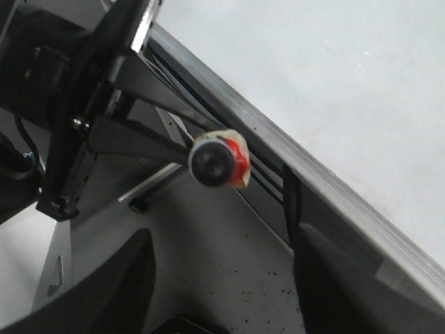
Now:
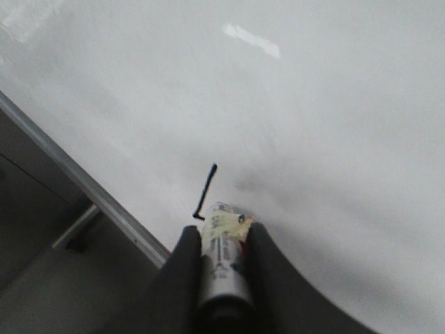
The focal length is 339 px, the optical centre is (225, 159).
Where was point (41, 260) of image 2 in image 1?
[106, 211]
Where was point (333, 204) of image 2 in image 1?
out of view
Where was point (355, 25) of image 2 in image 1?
out of view
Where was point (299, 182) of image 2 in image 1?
out of view
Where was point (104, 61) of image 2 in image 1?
out of view
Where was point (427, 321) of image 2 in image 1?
out of view
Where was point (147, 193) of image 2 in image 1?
[278, 82]
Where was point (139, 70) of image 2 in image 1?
out of view
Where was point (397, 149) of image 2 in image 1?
out of view
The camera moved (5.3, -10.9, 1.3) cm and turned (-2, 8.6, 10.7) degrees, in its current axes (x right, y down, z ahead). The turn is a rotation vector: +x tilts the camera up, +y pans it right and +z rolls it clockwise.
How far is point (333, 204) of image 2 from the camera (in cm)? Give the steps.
Same point in image 1: out of view, so can't triangulate
Depth: about 19.0 cm
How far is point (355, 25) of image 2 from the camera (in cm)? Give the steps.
Same point in image 1: out of view, so can't triangulate
Depth: about 16.3 cm
